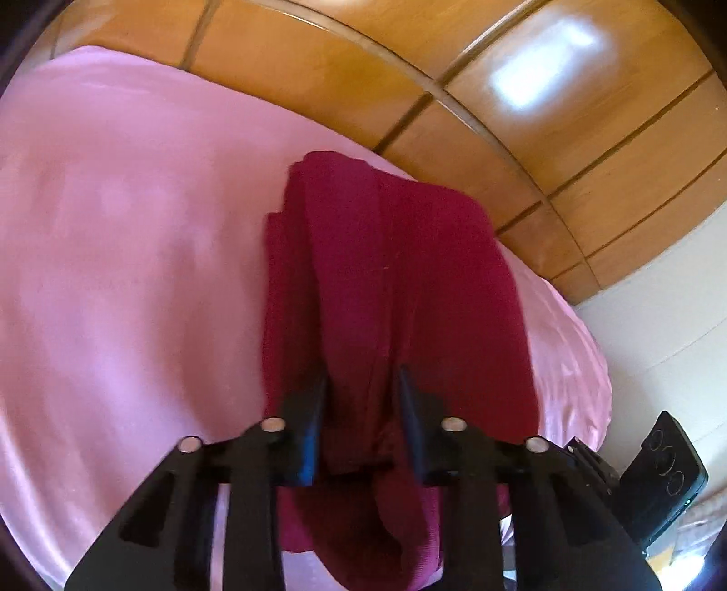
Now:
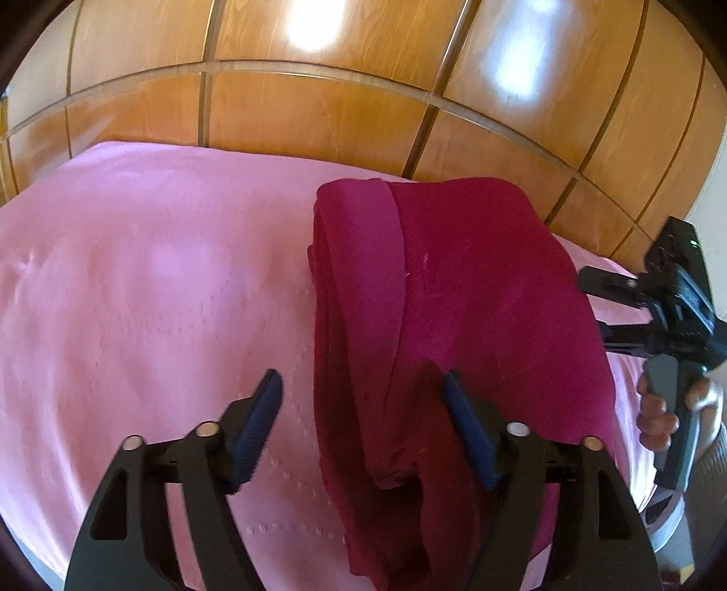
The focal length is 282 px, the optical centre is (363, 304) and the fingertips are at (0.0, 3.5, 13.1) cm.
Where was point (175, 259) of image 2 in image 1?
[127, 198]
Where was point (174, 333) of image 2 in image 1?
[115, 286]
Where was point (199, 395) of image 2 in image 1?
[135, 363]
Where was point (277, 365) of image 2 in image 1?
[218, 340]
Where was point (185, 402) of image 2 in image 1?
[120, 370]
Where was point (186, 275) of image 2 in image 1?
[137, 220]
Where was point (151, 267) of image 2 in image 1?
[100, 203]
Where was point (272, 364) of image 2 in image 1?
[213, 338]
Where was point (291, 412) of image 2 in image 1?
[225, 392]
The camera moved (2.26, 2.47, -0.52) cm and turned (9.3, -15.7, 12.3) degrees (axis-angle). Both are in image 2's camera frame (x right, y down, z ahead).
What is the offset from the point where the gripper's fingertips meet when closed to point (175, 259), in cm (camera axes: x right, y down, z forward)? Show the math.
Same point in image 1: (127, 198)
Lens distortion: too large to triangulate
Depth by eye ≈ 22.8 cm
Right of the camera ≈ -18.3 cm
Down from the camera ≈ -4.4 cm
From the fingertips = (right, down, depth) - fingertips = (-18.3, -4.4, 22.8) - (0.0, 3.5, 13.1) = (-18.3, -7.9, 9.7) cm
Between the fingers? no
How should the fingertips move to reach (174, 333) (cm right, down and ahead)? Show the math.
Same point in image 1: (115, 286)
Lens distortion: too large to triangulate
Depth by eye ≈ 18.7 cm
Right of the camera ≈ -15.0 cm
Down from the camera ≈ 2.3 cm
From the fingertips = (right, down, depth) - fingertips = (-15.0, 2.3, 18.7) - (0.0, 3.5, 13.1) = (-15.0, -1.2, 5.6) cm
Between the fingers? no
